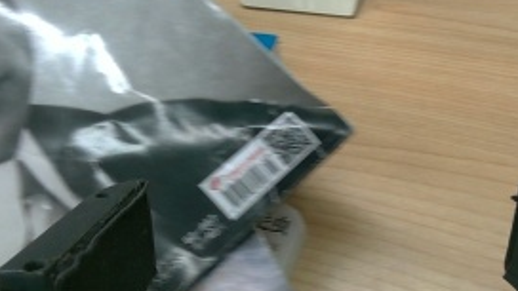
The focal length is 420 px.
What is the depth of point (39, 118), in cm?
13.8
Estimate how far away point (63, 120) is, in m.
0.138
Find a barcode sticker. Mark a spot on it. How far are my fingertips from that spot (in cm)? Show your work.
Where the fingertips would meet: at (325, 195), depth ≈ 11.2 cm
Barcode sticker: at (261, 164), depth ≈ 13.2 cm
Ahead = object depth - fingertip depth = 13.2 - 11.2 = 2.0 cm
Right of the fingertips ≈ -1.9 cm
Down from the fingertips ≈ -0.9 cm
Distance = √(ahead² + right² + down²) = √(2.0² + (-1.9)² + (-0.9)²) = 2.9 cm
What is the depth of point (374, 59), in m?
0.225
